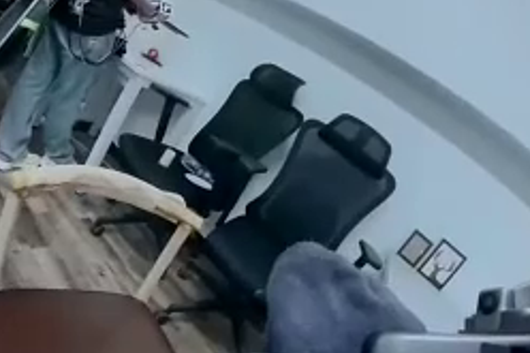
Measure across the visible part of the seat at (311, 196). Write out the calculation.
True size ≈ 113.0 cm
Opposite edges: (198, 311), (376, 131)
Apparent size = √((376 - 198)² + (311 - 131)²) = 253 px
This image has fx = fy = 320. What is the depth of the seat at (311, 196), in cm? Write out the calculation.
Depth = focal length · true size / apparent size = 320 · 113.0 / 253 = 142.9 cm
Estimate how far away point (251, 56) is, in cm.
178.6
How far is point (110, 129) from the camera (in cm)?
153.3
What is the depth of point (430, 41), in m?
1.253
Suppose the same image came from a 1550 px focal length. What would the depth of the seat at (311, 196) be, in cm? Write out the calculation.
Depth = focal length · true size / apparent size = 1550 · 113.0 / 253 = 692.3 cm
